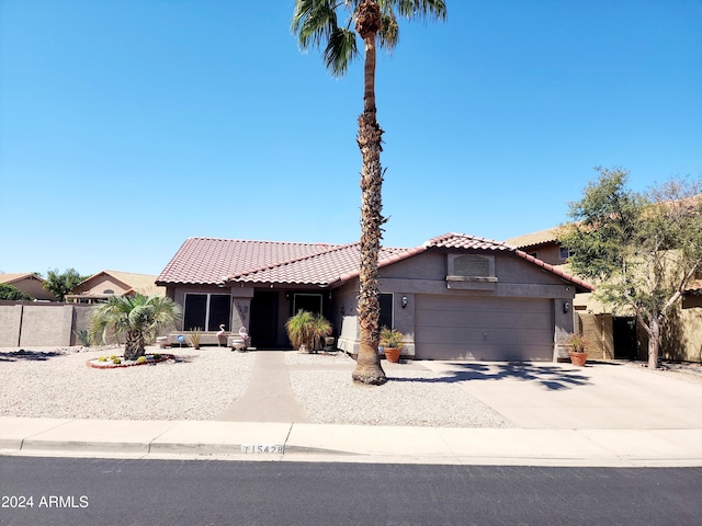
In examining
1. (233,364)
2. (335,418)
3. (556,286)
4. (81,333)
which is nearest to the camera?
(335,418)

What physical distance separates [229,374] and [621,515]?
979 centimetres

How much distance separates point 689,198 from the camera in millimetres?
17219

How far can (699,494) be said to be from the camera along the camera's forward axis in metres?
5.72

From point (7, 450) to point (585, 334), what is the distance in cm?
2096

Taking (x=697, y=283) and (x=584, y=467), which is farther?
(x=697, y=283)

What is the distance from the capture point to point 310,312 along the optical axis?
1947cm

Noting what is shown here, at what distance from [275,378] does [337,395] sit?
7.96 feet

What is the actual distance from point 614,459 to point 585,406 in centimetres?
358

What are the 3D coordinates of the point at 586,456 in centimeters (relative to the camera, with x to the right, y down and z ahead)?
(358, 295, 713)

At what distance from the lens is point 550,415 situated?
31.0 ft

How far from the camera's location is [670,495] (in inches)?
222

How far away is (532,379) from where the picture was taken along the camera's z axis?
43.0 ft

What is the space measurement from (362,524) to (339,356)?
12053 mm

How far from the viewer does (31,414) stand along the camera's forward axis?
856 centimetres

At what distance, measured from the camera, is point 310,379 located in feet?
39.4

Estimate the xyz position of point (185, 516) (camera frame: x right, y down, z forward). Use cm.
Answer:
(-166, 255, 471)

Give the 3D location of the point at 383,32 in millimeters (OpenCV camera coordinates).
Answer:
(931, -6641, 13484)

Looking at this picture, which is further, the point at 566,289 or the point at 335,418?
the point at 566,289

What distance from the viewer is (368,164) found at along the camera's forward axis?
38.8ft

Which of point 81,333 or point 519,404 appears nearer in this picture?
point 519,404

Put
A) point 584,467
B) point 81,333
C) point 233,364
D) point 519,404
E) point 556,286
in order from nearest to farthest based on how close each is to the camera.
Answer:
point 584,467 → point 519,404 → point 233,364 → point 556,286 → point 81,333

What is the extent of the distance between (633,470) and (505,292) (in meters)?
10.3
